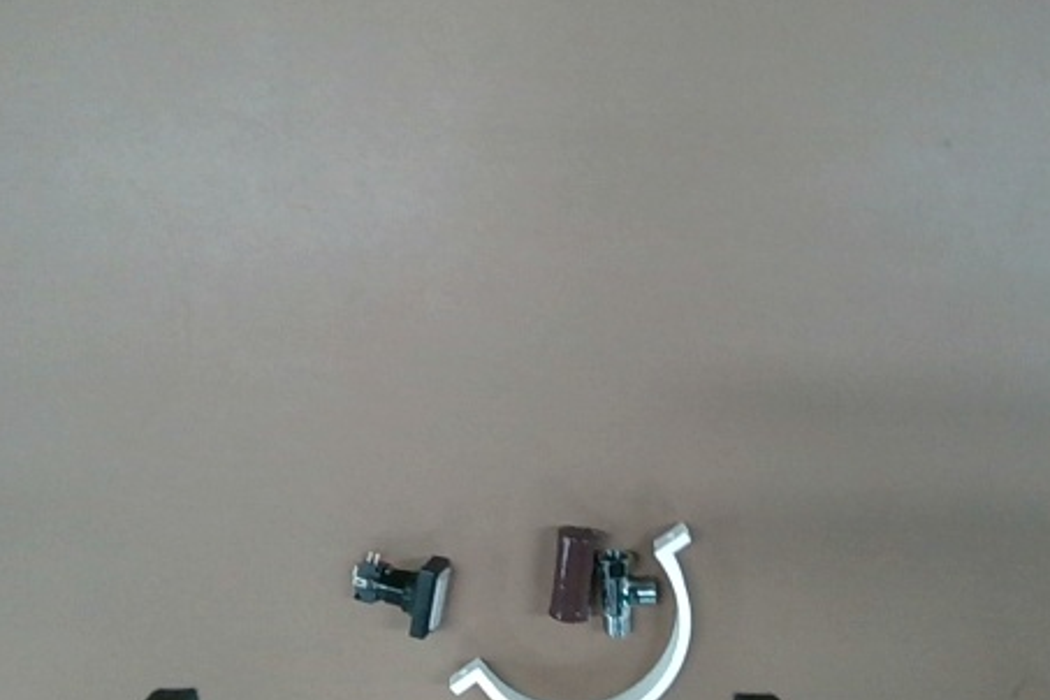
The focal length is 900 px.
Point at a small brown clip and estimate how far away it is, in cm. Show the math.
Pixel: (573, 571)
Edge pixels: (572, 623), (582, 526)
Span in the image = sqrt((582 - 572)^2 + (623 - 526)^2) = 98 px
True span ≈ 6.6 cm
Distance from the camera = focal length * true span / span in the image = 900 * 6.6 / 98 = 60.6 cm
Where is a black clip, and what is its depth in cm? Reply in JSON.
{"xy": [411, 589], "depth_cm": 61.5}
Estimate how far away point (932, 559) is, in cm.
62.3
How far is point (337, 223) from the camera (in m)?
0.601
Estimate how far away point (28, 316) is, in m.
0.617
